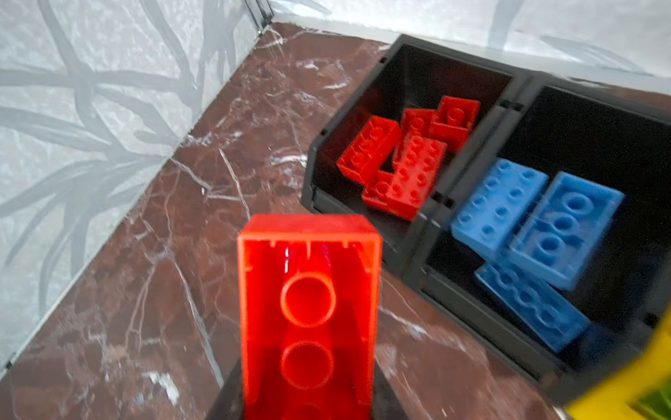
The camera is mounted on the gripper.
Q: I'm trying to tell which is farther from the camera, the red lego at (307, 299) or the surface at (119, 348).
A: surface at (119, 348)
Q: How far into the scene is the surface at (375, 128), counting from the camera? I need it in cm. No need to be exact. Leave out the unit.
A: 31
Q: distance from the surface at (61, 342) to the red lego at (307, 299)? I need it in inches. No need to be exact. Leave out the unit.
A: 18
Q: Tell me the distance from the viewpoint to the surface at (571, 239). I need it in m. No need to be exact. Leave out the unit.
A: 0.21
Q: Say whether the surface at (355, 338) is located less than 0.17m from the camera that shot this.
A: Yes
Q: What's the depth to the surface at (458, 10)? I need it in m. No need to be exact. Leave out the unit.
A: 0.37
